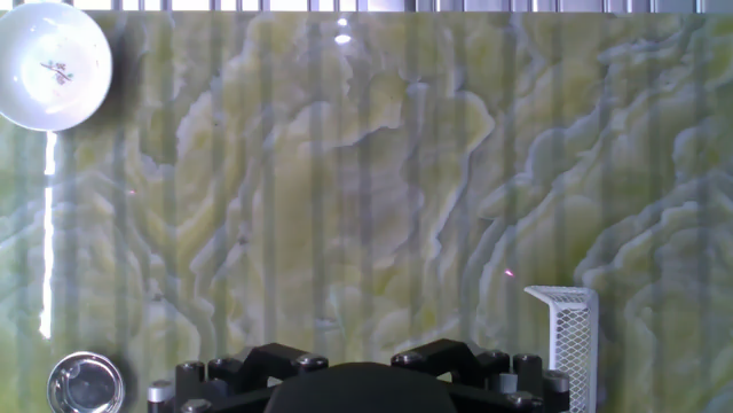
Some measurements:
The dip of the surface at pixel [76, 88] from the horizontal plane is 3°.
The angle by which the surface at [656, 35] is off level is 0°.
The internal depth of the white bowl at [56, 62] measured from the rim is 1.4 cm.
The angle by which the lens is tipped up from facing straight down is 1°.
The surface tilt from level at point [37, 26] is 22°.
